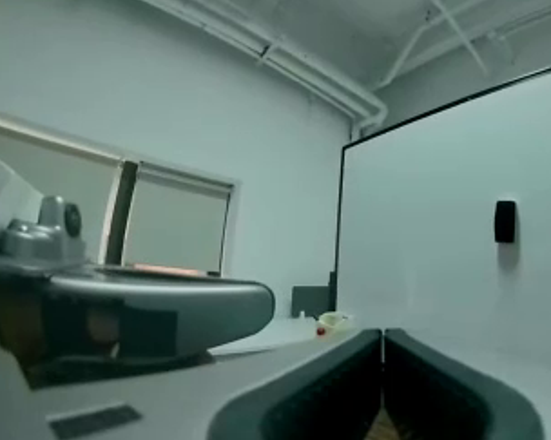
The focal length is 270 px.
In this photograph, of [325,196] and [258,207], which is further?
[325,196]

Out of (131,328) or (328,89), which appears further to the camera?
(328,89)

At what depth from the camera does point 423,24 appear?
1.726 meters

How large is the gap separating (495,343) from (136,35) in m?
2.681

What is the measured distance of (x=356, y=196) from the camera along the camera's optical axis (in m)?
0.987

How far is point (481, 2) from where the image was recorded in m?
1.341

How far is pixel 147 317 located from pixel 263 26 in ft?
6.933

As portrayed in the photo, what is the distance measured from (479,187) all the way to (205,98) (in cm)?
203.6

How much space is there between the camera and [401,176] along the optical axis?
0.808 m

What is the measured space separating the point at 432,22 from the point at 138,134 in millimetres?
2388

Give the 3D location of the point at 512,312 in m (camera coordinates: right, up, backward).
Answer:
(0.525, -0.238, -0.465)

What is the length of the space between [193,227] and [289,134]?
109.5cm

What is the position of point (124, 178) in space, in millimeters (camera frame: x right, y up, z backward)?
(-1061, 265, -1924)

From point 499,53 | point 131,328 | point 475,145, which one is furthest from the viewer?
point 499,53

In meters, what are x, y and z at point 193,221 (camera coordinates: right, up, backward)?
(-0.585, -0.016, -2.035)

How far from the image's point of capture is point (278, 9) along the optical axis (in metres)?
2.017

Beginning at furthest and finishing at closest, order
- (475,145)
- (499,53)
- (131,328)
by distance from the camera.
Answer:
(499,53)
(475,145)
(131,328)

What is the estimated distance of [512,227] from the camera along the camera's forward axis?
0.485 m

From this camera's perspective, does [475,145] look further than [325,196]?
No

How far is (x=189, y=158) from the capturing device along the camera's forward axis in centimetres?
201.9

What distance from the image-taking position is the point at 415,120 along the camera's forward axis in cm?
78.1

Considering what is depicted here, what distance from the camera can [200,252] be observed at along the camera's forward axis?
2046mm

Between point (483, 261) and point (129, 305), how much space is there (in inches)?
28.25
